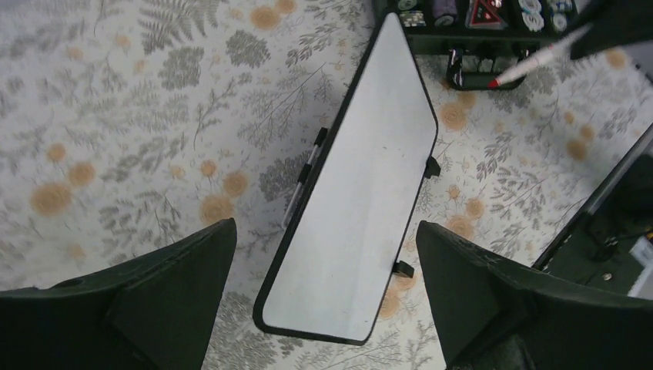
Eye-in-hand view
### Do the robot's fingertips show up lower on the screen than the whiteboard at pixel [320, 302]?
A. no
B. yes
A. no

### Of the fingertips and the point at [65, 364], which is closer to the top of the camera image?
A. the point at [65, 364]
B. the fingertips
B. the fingertips

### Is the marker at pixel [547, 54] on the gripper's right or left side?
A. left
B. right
B. right

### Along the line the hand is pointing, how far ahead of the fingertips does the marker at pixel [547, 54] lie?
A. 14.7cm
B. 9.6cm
A. 14.7cm

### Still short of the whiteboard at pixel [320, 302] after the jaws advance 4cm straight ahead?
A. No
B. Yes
A. No

